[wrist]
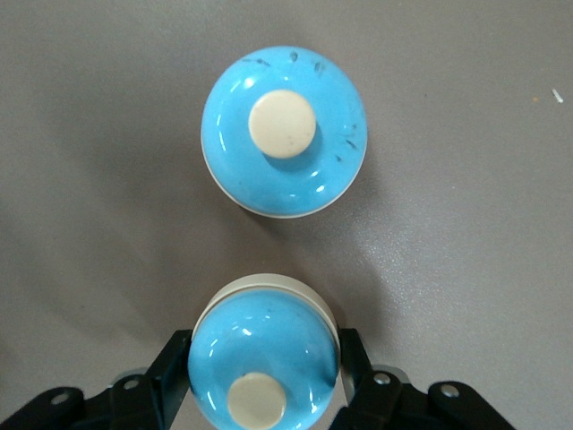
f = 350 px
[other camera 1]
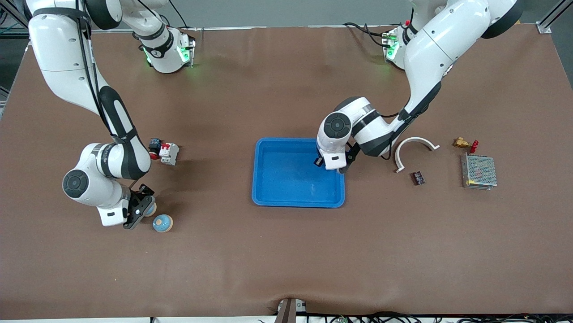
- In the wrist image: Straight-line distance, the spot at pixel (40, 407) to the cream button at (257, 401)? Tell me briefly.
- Estimated: 2.5 inches.
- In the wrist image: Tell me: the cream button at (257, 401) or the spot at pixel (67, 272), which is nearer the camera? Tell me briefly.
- the cream button at (257, 401)
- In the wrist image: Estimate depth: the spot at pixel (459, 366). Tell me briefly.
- Looks like 5.9 inches.
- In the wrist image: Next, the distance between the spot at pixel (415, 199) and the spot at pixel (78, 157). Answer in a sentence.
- They're about 5.6 inches apart.
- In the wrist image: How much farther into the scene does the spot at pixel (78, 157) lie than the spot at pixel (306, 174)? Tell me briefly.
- 1.4 inches behind.
